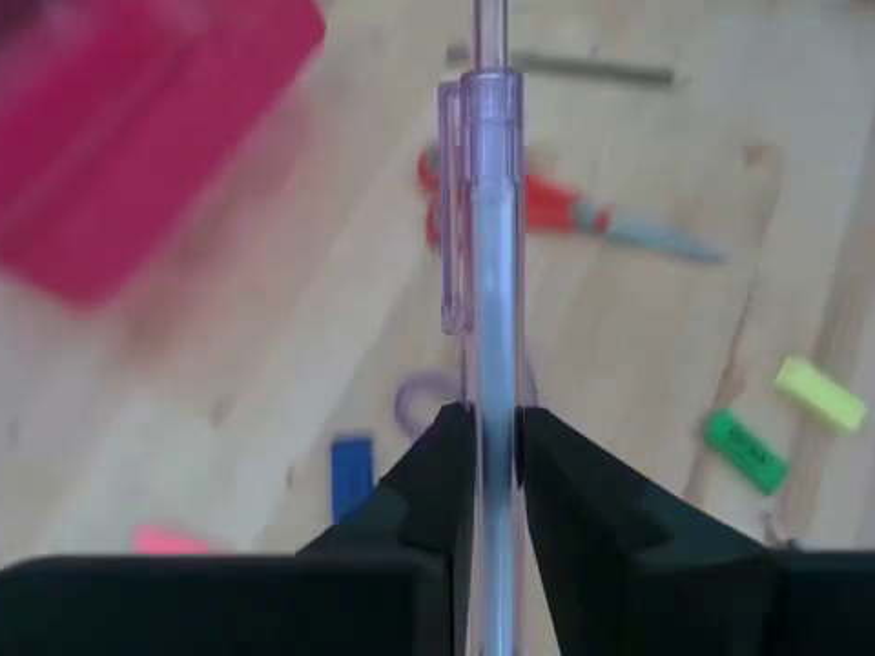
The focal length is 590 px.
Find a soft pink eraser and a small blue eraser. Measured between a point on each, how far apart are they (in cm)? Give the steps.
Soft pink eraser: at (159, 540), depth ≈ 28.1 cm
Small blue eraser: at (354, 445), depth ≈ 30.1 cm
Gap across the image ≈ 10.0 cm
Depth gap = 30.1 - 28.1 = 2.0 cm
Straight-line distance = sqrt(gap across the image^2 + depth gap^2) = sqrt(10.0^2 + 2.0^2) = 10.2 cm
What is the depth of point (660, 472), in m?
0.314
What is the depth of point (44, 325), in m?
0.312
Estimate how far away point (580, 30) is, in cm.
41.6
